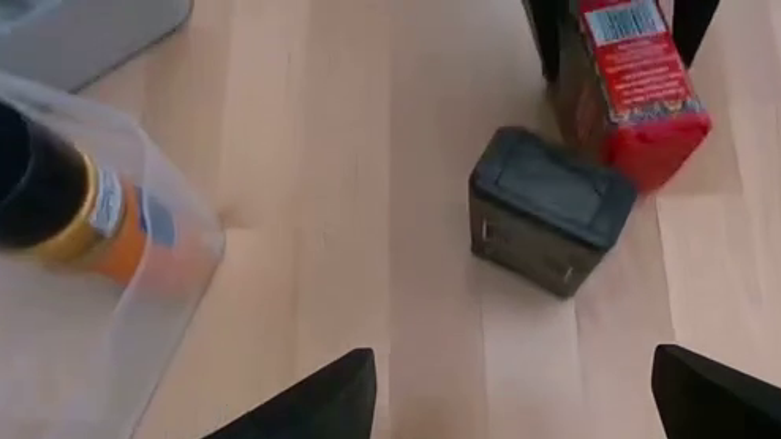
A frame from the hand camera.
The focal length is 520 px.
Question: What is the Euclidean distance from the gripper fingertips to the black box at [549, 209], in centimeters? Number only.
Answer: 9

